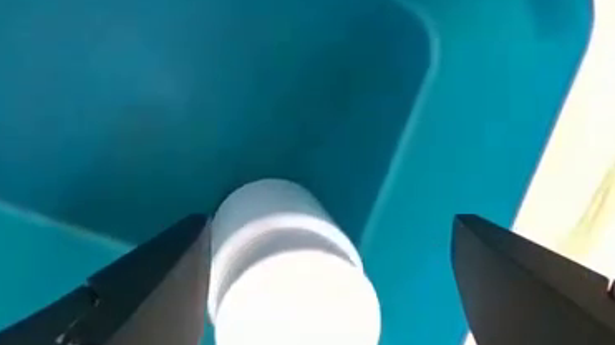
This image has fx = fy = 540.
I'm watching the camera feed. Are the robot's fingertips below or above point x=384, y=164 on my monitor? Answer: Below
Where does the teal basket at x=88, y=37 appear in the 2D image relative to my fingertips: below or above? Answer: Above
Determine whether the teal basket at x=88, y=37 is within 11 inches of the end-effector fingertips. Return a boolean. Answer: True
